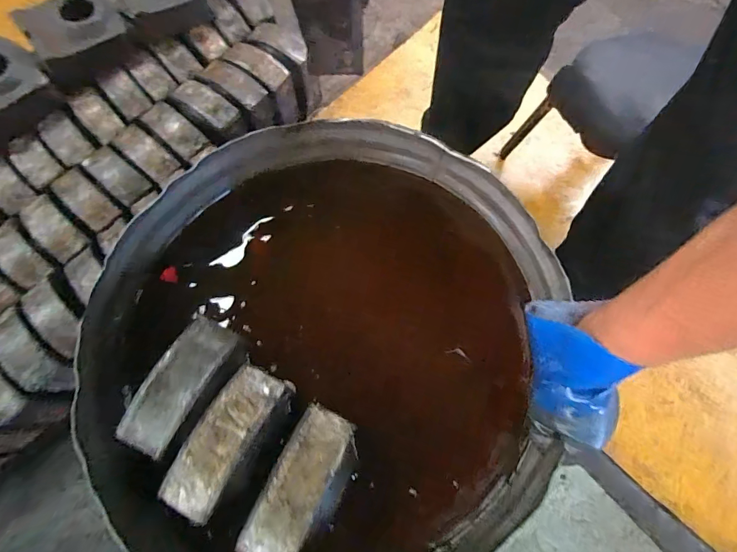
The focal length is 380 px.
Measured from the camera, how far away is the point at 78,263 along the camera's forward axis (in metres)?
0.742

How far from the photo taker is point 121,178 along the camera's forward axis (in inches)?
30.87

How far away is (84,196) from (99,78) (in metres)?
0.289

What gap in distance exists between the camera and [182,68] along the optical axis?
88.4cm

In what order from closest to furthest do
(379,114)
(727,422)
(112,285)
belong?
(112,285)
(727,422)
(379,114)

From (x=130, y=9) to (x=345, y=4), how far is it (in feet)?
2.435

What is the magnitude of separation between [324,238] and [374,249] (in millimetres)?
102

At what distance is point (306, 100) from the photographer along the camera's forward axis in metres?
1.008

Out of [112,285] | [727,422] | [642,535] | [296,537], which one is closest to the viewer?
[296,537]

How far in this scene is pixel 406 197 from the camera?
2.530 ft

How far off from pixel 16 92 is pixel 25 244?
1.043 feet

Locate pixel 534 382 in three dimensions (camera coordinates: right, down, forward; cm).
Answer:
(18.3, 11.7, 42.3)

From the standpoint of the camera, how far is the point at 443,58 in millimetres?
702

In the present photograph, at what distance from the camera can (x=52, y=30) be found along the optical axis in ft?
2.651

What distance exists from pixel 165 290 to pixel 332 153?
33.0cm

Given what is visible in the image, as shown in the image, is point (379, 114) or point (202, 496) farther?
point (379, 114)

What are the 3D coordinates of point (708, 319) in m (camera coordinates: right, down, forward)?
(0.213, 0.027, 0.241)

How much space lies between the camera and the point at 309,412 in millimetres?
443

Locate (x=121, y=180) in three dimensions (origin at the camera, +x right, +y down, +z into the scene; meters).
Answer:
(-0.503, -0.194, 0.782)

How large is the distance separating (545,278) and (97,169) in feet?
2.868

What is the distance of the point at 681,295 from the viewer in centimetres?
25.3

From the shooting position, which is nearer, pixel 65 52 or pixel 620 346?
pixel 620 346

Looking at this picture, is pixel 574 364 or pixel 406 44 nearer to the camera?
pixel 574 364
